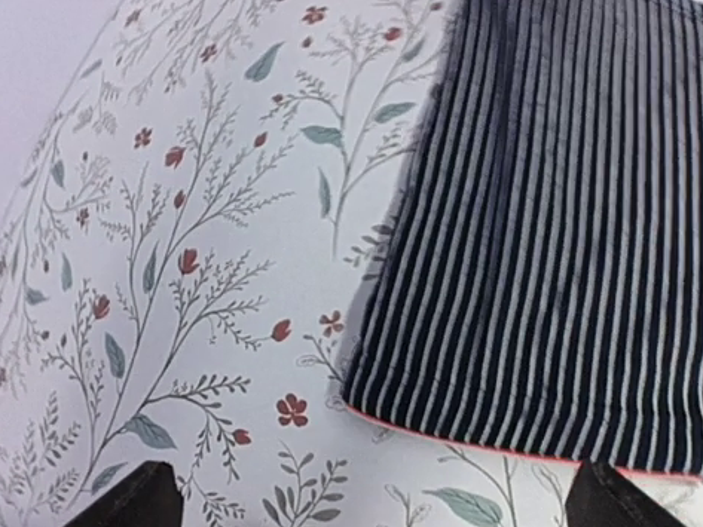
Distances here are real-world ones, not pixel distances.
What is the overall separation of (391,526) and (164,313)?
0.17 m

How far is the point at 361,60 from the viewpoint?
270 millimetres

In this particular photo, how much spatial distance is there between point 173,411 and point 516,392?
0.18 metres

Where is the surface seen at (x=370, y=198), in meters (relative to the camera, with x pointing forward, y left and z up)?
(0.245, -0.009, 0.032)

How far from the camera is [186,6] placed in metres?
0.35

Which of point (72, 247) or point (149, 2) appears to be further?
point (149, 2)

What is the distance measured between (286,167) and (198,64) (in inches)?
4.83

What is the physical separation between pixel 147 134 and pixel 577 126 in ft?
0.88

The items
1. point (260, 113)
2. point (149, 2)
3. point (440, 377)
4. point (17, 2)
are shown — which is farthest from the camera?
point (149, 2)

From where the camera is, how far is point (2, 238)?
14.27 inches

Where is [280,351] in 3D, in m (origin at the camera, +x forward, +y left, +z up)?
(0.240, 0.034, -0.042)

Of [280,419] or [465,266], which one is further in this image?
[280,419]

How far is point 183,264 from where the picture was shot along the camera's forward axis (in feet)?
0.91

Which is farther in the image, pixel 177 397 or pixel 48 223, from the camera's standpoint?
pixel 48 223

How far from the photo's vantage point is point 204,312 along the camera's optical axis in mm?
262

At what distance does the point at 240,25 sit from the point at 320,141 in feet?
0.42

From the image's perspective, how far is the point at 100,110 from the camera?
35.1 centimetres

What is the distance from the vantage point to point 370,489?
0.21 meters

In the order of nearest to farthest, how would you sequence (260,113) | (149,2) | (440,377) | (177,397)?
(440,377)
(177,397)
(260,113)
(149,2)

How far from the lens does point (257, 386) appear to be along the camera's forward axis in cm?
24.0

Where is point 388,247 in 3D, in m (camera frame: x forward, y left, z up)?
(0.228, -0.017, 0.007)

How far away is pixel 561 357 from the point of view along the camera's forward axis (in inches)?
7.25

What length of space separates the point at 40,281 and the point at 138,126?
0.441 ft
